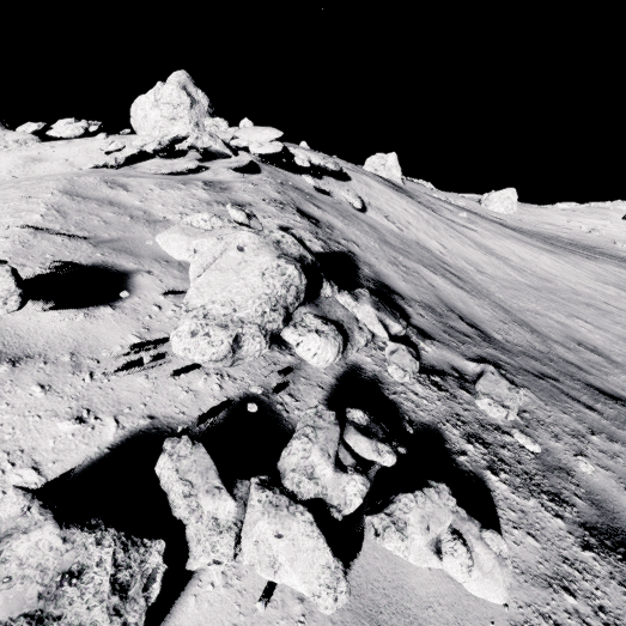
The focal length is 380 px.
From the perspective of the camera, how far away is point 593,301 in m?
13.5

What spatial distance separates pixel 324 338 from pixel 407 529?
1.48m

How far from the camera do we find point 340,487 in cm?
249

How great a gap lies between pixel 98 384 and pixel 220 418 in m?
0.94

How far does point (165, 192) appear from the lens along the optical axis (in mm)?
7156

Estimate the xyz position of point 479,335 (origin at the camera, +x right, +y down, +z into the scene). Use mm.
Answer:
(2891, 371, 6749)

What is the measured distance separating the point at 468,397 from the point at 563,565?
5.70 feet

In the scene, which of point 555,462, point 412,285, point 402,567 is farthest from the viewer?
point 412,285

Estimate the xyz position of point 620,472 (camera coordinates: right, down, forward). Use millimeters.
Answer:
(3297, 1690, 4273)

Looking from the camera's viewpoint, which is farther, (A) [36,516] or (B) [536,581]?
(B) [536,581]

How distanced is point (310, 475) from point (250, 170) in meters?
8.74

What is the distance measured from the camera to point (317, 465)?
2466 millimetres

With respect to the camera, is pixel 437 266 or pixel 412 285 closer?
pixel 412 285

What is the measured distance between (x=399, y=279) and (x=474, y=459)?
13.3ft

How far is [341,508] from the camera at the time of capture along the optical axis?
7.94ft

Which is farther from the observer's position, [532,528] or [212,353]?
[532,528]

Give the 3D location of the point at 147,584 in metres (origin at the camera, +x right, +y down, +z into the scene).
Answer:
(-0.75, 1.22, 1.79)

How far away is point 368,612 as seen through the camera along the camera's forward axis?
2253 millimetres

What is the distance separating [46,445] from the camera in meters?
2.42

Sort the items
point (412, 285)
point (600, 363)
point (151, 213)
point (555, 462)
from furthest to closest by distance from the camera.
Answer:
point (600, 363), point (412, 285), point (151, 213), point (555, 462)

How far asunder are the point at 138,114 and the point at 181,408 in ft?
51.1

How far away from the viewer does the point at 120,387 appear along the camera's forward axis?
2.92 metres

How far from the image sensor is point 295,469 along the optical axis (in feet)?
7.96
